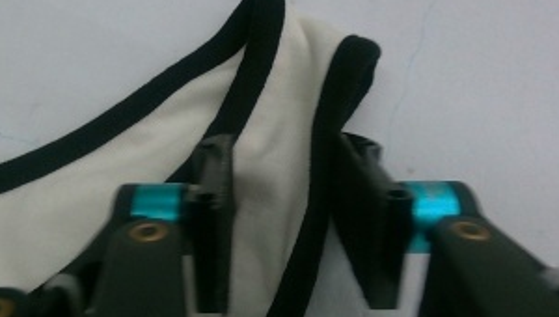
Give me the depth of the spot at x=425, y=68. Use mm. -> 131
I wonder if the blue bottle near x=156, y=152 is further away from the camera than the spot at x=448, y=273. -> not in the image
